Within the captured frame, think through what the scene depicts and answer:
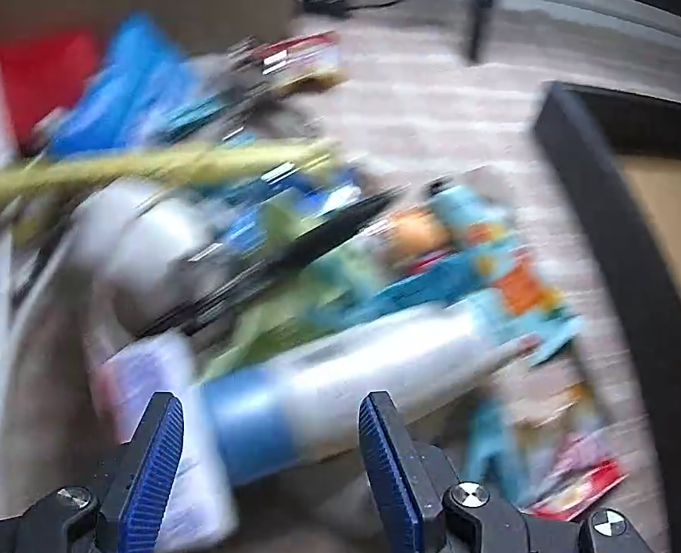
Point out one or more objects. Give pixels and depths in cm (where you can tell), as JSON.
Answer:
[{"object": "blue band", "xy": [247, 425]}, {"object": "dark stand", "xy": [481, 6], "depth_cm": 34.4}]

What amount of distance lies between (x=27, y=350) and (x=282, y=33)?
0.287 m

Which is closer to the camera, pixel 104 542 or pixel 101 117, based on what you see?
pixel 104 542

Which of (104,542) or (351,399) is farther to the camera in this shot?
(351,399)

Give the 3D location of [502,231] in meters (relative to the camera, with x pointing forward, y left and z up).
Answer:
(0.256, -0.090, 0.024)

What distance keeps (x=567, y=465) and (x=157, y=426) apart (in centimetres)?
19.0

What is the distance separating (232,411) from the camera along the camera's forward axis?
0.500ft

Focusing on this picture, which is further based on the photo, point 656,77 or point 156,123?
point 656,77

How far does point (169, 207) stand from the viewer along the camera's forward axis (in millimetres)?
200

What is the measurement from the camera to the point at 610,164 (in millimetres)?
254

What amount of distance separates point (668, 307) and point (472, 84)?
0.740 feet

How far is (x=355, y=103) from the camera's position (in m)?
0.321

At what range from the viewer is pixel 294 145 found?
248 mm

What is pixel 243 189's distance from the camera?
23.5 centimetres

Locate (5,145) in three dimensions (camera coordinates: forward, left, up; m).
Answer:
(0.228, 0.196, 0.079)

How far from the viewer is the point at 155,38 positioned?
278 millimetres

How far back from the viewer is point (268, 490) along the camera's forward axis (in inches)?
7.45

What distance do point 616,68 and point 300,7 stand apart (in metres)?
0.331
